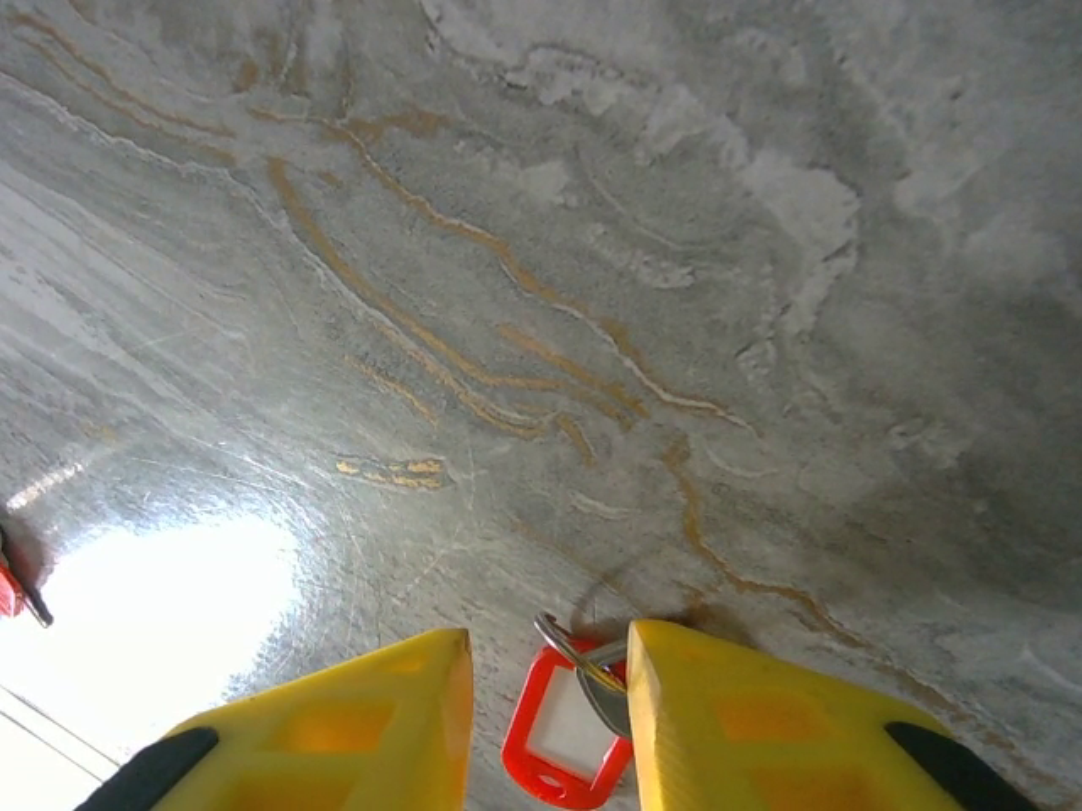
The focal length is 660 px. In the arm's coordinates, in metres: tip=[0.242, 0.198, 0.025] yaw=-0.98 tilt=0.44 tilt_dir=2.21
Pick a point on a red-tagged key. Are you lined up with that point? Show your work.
Red-tagged key: pixel (562, 752)
Where the gripper would land: (584, 596)
Gap right in the picture ≈ -0.003 m
Gap up in the picture ≈ -0.039 m
Picture right, in the arm's axes = (cos(yaw), sin(yaw)) = (cos(-0.98), sin(-0.98)) = (0.557, -0.830)
Picture up, in the arm's axes = (-sin(yaw), cos(yaw)) = (0.830, 0.557)
Move = gap right × picture right + gap up × picture up = -0.003 × (0.557, -0.830) + (-0.039) × (0.830, 0.557) = (-0.034, -0.019) m
Goal = tip + move = (0.242, 0.198) + (-0.034, -0.019) = (0.208, 0.179) m
Distance to move = √((-0.034)² + (-0.019)²) = 0.039 m
Lined up (within 0.02 m)? 0.039 ≥ 0.02, so no
